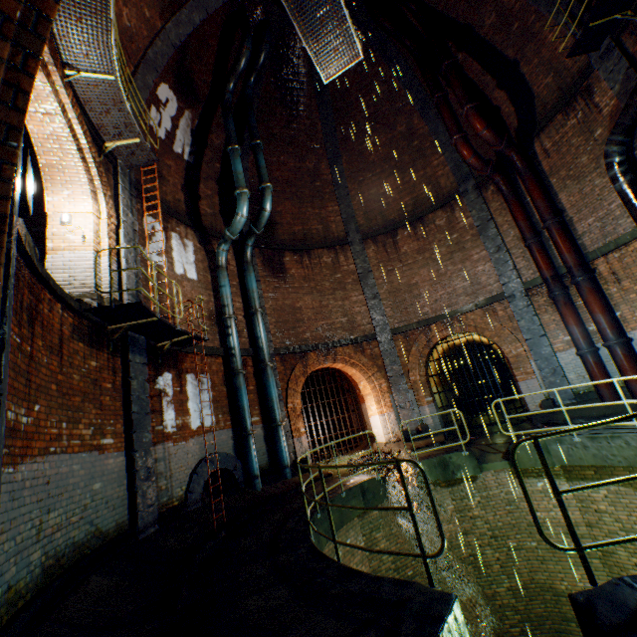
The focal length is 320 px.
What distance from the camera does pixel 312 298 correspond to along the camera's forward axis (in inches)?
577

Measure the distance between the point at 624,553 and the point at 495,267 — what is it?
30.4 feet

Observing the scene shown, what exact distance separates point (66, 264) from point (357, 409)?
1351 cm

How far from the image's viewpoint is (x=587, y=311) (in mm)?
10156

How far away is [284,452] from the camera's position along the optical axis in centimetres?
1083

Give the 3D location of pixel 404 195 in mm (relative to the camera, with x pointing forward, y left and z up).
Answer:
(15602, -4217, 6021)

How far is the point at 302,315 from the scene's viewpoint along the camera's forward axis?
14133 mm

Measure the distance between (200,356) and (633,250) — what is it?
13.5 metres

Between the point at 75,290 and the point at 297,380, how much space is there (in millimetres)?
8024

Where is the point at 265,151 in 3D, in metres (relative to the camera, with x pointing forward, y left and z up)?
(15.06, 2.52, 7.88)

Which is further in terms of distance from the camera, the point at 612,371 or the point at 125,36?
the point at 612,371

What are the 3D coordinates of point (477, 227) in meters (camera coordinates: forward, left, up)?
(13.35, -6.65, 3.82)

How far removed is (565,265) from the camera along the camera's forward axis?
10562 mm

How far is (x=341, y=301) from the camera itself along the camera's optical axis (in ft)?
49.0

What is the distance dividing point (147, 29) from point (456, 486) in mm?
17084

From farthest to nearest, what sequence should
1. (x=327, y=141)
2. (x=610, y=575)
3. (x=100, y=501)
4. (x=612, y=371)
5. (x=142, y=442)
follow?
(x=327, y=141)
(x=612, y=371)
(x=610, y=575)
(x=142, y=442)
(x=100, y=501)

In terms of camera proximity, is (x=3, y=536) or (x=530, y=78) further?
(x=530, y=78)

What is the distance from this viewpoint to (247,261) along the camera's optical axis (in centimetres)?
1302

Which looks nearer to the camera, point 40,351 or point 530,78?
point 40,351

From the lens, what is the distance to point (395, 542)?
896 centimetres

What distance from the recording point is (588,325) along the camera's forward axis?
417 inches

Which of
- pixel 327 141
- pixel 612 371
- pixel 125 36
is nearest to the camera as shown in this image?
pixel 125 36

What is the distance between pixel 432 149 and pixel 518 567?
15.9 meters
